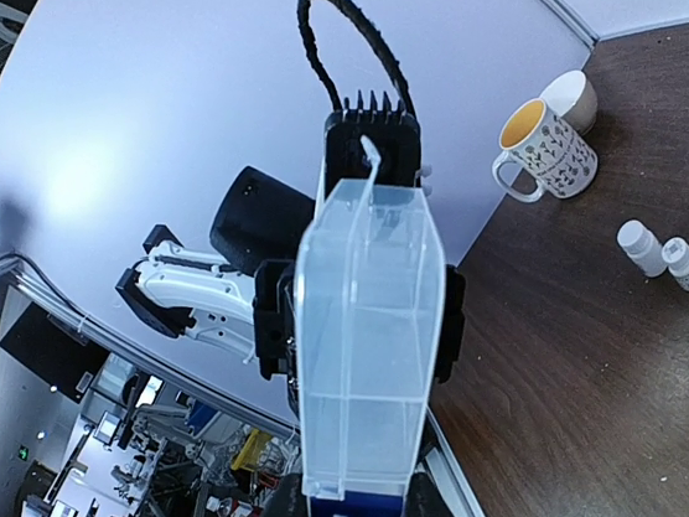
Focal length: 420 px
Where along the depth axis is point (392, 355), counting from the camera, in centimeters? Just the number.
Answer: 7
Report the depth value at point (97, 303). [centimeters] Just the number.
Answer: 70
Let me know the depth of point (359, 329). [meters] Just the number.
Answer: 0.06
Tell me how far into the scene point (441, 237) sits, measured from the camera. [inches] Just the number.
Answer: 30
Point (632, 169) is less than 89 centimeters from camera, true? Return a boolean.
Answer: true
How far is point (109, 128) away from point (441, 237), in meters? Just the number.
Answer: 0.63
